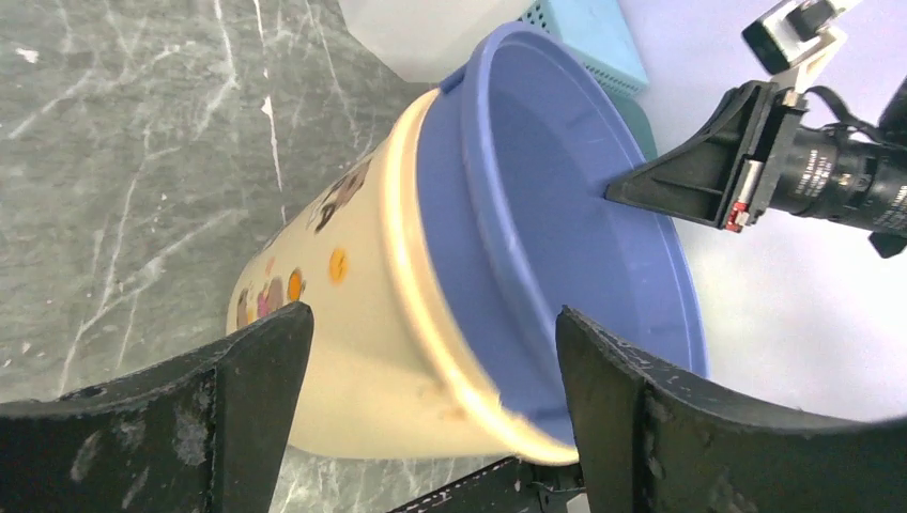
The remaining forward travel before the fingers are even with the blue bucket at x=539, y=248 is 16.6 cm.
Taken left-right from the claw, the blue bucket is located 7.6 cm right.
